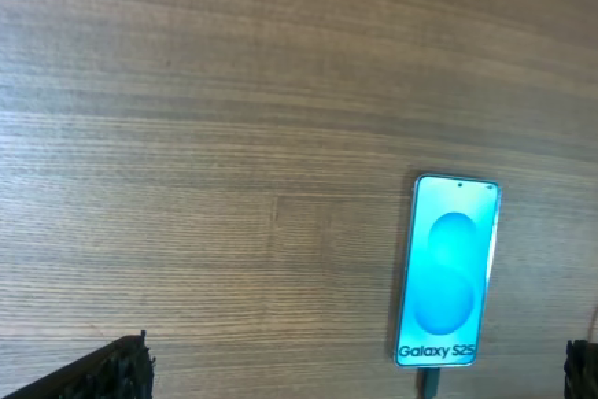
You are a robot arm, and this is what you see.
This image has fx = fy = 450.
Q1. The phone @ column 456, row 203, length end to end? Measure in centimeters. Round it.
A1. around 15 centimeters

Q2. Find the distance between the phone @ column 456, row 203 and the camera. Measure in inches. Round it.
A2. Looks like 13 inches.

